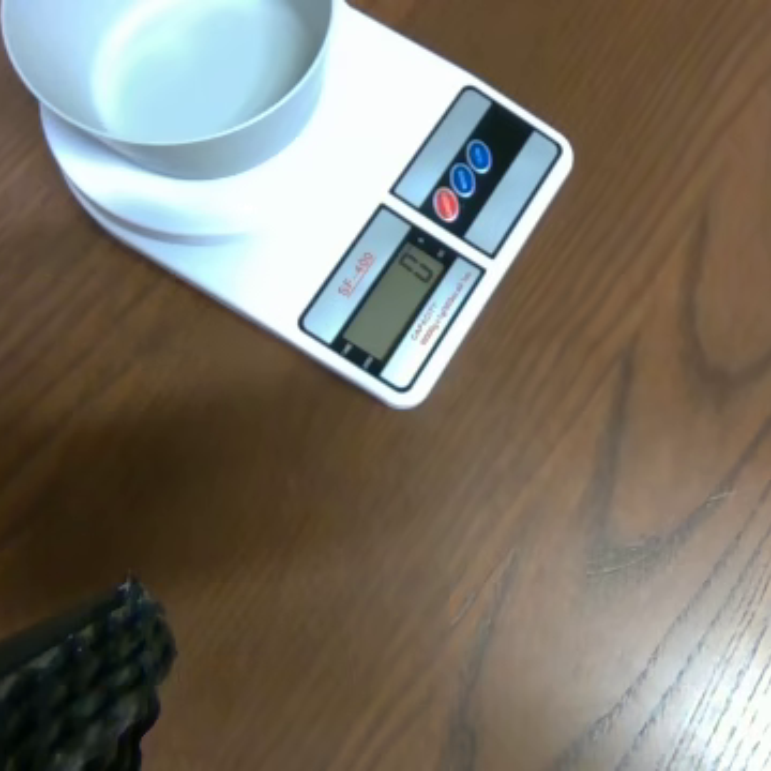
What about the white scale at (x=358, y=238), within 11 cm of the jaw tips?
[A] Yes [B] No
B
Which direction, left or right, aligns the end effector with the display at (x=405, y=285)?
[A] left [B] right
A
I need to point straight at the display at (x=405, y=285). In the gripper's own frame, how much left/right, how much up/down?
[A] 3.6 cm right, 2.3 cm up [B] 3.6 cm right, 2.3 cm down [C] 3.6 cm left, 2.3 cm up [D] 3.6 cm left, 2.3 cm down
D
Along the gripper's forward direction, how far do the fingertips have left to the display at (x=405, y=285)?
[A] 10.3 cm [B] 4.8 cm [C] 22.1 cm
C
